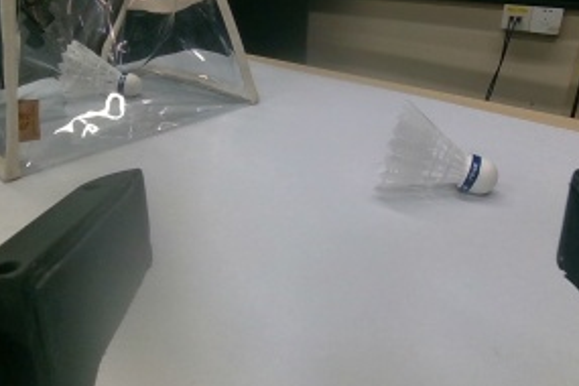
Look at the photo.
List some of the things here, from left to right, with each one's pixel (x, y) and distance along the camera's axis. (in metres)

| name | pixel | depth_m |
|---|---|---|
| white shuttlecock | [84, 72] | 0.376 |
| white power outlet | [523, 15] | 1.370 |
| white power outlet | [543, 19] | 1.338 |

